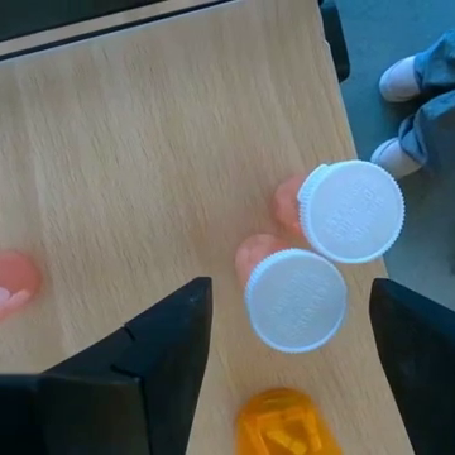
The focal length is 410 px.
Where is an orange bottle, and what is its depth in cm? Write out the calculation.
Location: (282, 429)
Edge pixels: (238, 421), (322, 421)
Size in pixels = 322 − 238 = 84 px
True size ≈ 3.4 cm
Depth = focal length × true size / size in pixels = 410 × 3.4 / 84 = 16.6 cm
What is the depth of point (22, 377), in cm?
3.8
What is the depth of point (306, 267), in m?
0.103
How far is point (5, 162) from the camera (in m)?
0.148
